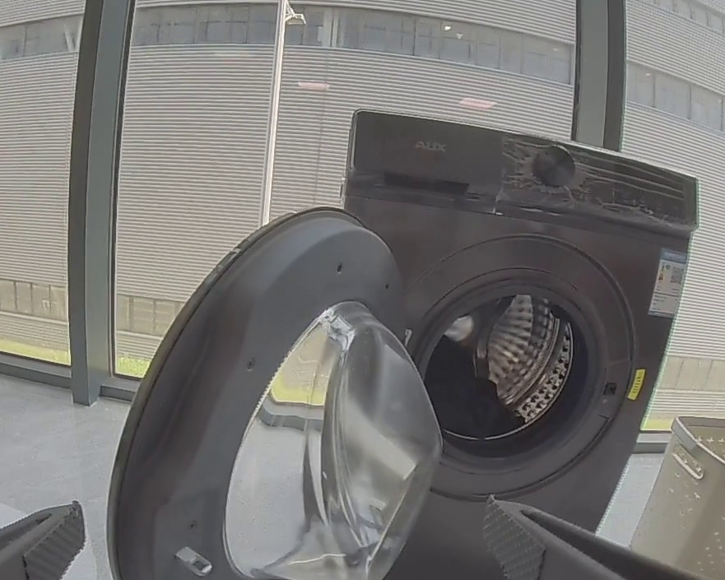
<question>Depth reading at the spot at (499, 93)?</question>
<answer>Looking through the camera, the spot at (499, 93) is about 1.191 metres away.</answer>
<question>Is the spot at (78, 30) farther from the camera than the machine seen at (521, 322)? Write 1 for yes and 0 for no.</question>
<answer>1</answer>
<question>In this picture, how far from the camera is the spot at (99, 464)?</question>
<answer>The spot at (99, 464) appears at a camera distance of 0.907 metres.</answer>
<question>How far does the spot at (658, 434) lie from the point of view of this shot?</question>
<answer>Seen from the camera, the spot at (658, 434) lies at a depth of 1.475 metres.</answer>
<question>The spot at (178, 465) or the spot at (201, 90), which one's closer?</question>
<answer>Of the two, the spot at (201, 90) and the spot at (178, 465), the one nearest the camera is the spot at (178, 465).</answer>
